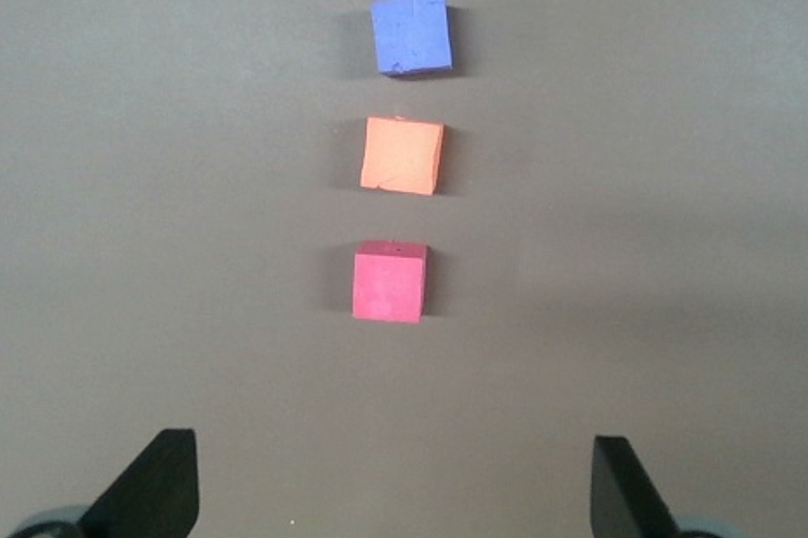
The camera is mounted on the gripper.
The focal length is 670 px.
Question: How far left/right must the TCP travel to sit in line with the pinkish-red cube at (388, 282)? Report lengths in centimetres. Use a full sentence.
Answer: Lining my fingers up with the pinkish-red cube at (388, 282) takes a sideways move of 3.4 centimetres left.

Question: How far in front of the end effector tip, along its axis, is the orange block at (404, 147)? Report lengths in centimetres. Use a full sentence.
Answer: Looking down the gripper's axis, the fingertips are behind the orange block at (404, 147) by 41.4 centimetres.

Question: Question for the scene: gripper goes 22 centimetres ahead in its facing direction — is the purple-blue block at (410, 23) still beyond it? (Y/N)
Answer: Y.

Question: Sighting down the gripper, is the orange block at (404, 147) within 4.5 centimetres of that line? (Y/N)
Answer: N.

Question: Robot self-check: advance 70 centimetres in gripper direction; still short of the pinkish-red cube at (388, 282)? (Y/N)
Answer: N.

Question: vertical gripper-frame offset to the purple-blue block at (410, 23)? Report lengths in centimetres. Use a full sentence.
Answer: The up/down move of the end effector in its own frame that lines it up with the purple-blue block at (410, 23) is 19.0 centimetres up.

